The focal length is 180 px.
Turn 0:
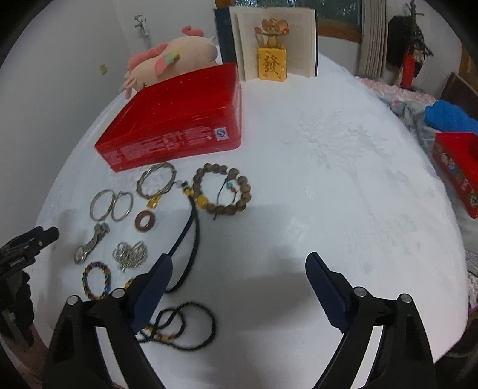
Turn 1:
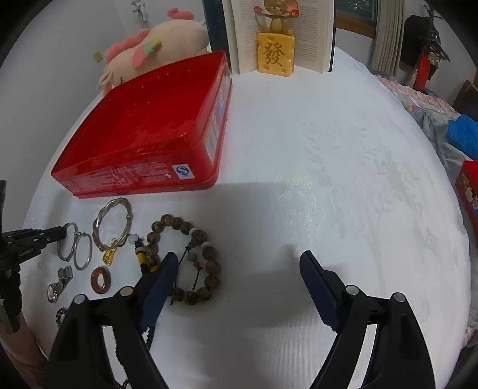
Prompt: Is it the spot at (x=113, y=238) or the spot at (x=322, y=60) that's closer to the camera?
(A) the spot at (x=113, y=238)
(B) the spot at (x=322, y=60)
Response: A

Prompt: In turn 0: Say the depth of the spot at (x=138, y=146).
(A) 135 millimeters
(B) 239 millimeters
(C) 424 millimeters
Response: B

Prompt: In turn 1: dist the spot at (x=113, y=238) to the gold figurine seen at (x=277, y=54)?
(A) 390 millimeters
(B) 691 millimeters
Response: A

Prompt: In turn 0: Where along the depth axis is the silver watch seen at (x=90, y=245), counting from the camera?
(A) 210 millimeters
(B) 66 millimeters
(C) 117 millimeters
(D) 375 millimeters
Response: A

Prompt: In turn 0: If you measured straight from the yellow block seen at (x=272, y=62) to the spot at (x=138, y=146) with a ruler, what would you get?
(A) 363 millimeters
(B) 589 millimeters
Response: A

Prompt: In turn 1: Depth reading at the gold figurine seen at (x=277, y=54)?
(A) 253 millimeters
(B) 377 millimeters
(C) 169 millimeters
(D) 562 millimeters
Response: A

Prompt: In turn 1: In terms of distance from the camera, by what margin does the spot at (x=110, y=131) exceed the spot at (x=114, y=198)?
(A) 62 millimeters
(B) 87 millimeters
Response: B

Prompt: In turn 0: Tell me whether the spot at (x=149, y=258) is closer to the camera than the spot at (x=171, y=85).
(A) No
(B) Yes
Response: B

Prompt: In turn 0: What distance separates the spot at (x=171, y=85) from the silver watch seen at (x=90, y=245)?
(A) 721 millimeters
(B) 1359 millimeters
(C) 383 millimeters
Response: C

